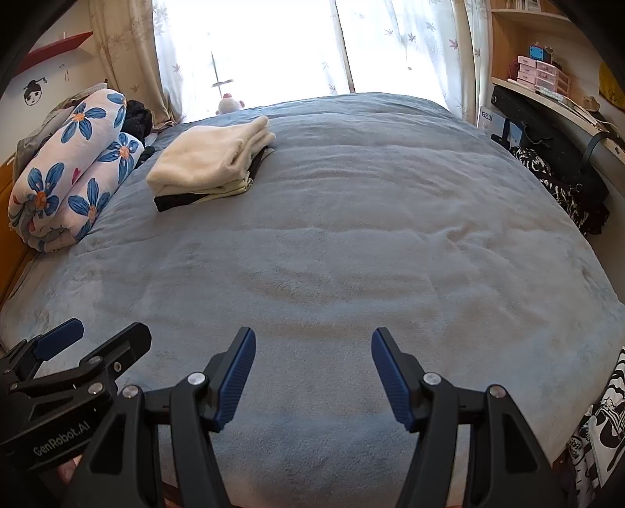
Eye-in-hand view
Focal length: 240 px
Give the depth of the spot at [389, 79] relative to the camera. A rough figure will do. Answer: Roughly 0.95 meters
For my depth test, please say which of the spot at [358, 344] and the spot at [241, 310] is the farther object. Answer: The spot at [241, 310]
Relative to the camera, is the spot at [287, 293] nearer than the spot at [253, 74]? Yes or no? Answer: Yes
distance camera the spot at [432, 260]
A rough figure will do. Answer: Roughly 0.31 meters
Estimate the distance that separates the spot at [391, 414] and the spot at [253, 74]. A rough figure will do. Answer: Roughly 1.55 meters
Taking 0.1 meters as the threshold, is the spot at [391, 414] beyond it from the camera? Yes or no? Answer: Yes
